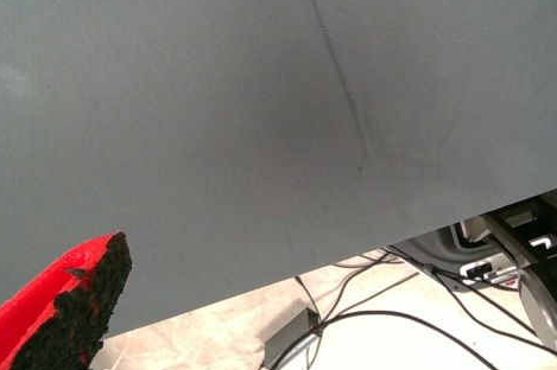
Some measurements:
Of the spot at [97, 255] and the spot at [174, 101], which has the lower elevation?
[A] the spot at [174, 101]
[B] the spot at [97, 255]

A

